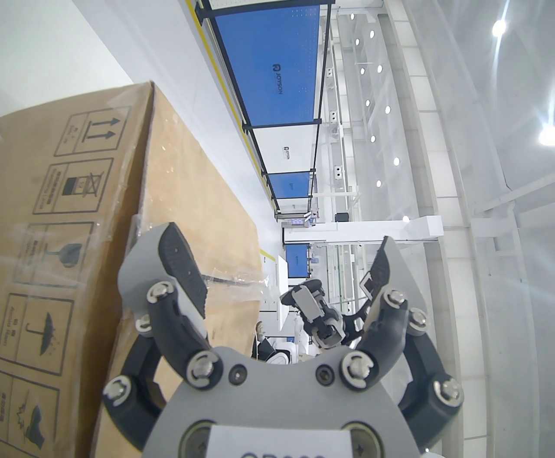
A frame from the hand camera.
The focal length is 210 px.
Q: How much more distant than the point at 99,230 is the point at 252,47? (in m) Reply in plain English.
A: That's about 1.83 m.
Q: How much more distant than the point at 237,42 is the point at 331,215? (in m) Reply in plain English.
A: That's about 5.72 m.
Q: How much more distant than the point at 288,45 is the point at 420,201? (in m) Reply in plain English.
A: That's about 4.84 m.
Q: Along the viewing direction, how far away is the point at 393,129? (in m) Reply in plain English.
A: Depth: 7.26 m.
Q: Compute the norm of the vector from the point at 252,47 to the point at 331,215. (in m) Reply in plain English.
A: Roughly 6.19 m in a straight line.
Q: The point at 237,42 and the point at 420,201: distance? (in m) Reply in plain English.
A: Estimated: 7.04 m.
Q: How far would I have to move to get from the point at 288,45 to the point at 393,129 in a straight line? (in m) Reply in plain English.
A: approx 6.84 m
